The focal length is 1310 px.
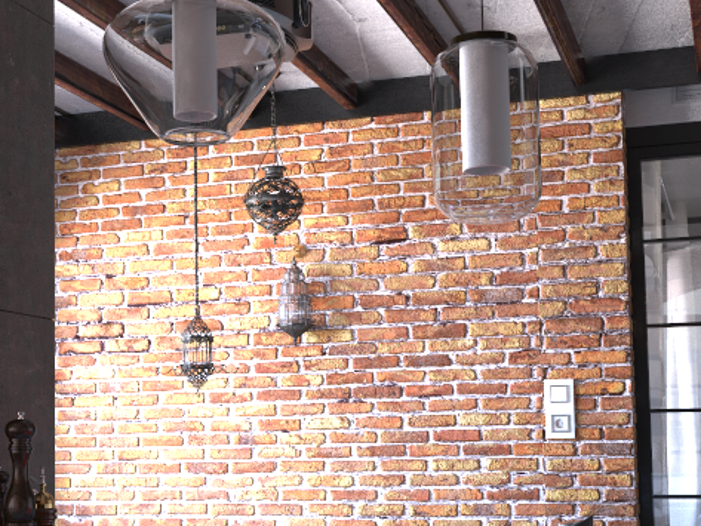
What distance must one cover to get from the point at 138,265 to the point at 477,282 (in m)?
1.67

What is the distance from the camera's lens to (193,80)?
252cm

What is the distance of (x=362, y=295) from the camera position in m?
6.06

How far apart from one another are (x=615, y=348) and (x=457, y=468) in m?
0.86

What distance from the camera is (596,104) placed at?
19.3ft

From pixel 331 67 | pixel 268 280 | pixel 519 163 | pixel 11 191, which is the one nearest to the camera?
pixel 519 163

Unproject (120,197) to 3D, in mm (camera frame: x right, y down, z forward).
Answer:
(-1134, -322, 6463)

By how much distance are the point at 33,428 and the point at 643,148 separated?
4.09 meters

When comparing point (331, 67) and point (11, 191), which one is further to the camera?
point (331, 67)

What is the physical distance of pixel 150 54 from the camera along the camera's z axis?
2505 millimetres

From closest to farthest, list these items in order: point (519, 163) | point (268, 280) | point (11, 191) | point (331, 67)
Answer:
1. point (519, 163)
2. point (11, 191)
3. point (331, 67)
4. point (268, 280)

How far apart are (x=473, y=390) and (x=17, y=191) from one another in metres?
3.40

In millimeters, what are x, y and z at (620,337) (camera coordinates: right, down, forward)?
(1153, 321, 5708)

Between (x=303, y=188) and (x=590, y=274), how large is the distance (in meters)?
1.39

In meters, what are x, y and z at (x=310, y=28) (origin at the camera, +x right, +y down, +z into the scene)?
(-0.12, -0.66, 3.78)

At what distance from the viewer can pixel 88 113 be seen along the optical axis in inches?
257

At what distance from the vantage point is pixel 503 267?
19.3ft

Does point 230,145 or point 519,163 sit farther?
point 230,145

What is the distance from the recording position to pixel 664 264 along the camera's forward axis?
5.90 m

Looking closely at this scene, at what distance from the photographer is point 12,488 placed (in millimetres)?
2421

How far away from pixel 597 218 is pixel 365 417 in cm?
135

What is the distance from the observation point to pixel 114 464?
6291mm

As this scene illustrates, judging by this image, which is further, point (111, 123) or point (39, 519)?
point (111, 123)
